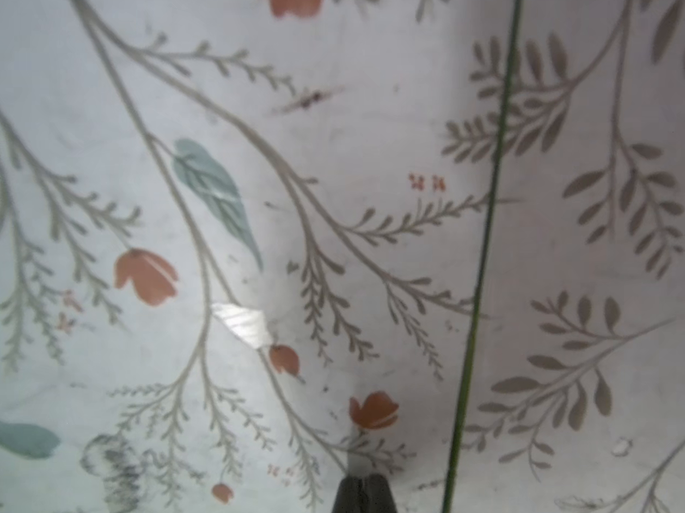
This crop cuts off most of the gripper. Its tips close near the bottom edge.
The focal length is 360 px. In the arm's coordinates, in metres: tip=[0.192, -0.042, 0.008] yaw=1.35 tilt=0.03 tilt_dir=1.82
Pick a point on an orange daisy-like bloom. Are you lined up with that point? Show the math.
Orange daisy-like bloom: pixel (373, 415)
Going straight down, the gripper lands at: (371, 470)
Offset right in the picture ≈ 0.000 m
Offset up in the picture ≈ 0.021 m
Picture right, in the arm's axes = (cos(yaw), sin(yaw)) = (cos(1.35), sin(1.35)) = (0.219, 0.976)
Picture up, in the arm's axes = (-sin(yaw), cos(yaw)) = (-0.976, 0.219)
Move = offset right × picture right + offset up × picture up = 0.000 × (0.219, 0.976) + 0.021 × (-0.976, 0.219) = (-0.020, 0.005) m
New position = tip + move = (0.192, -0.042) + (-0.020, 0.005) = (0.172, -0.037) m
Distance to move = √((-0.020)² + 0.005²) = 0.021 m
Lined up (within 0.02 m)? 0.021 ≥ 0.02, so no
